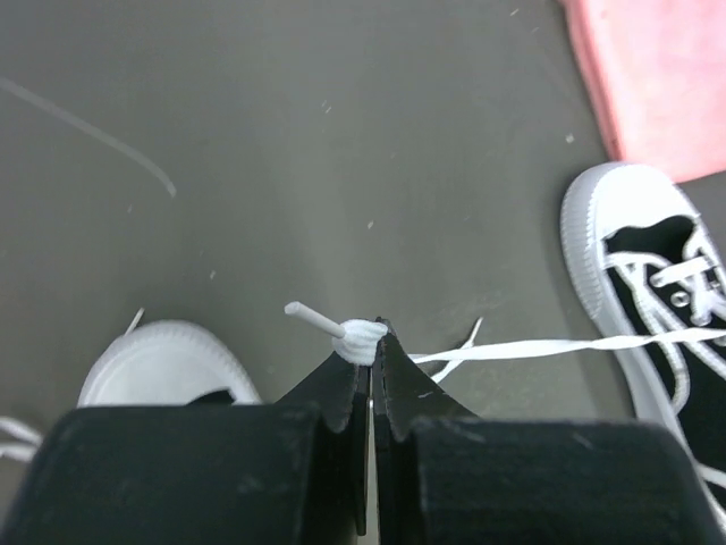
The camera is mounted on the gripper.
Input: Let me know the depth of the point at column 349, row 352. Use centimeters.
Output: 11.1 cm
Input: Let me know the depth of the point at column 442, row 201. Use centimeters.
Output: 30.5 cm
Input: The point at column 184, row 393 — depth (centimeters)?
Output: 22.3 cm
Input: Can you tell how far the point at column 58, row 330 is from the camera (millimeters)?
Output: 253 mm
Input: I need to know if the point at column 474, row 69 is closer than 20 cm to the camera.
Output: No
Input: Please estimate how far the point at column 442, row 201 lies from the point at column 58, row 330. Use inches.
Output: 9.9 in
